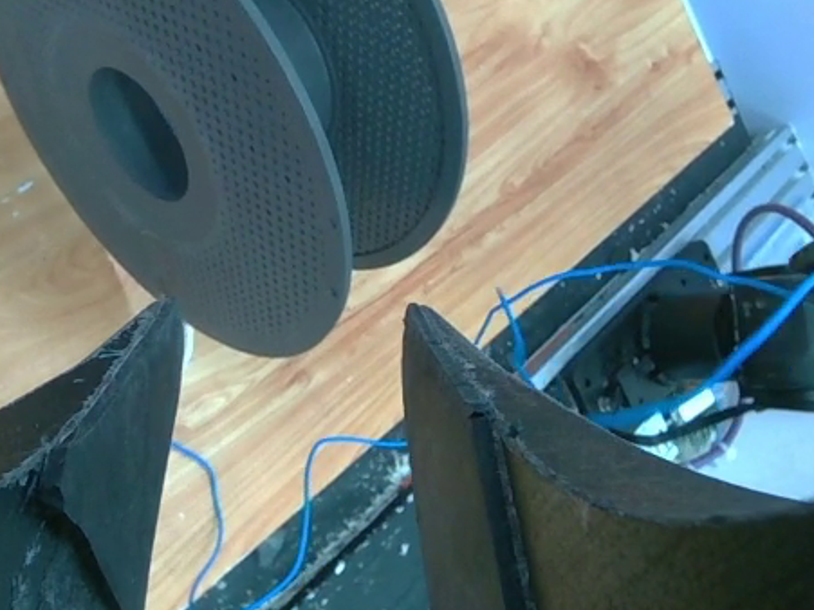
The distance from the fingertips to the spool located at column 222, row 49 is 9.8 cm.
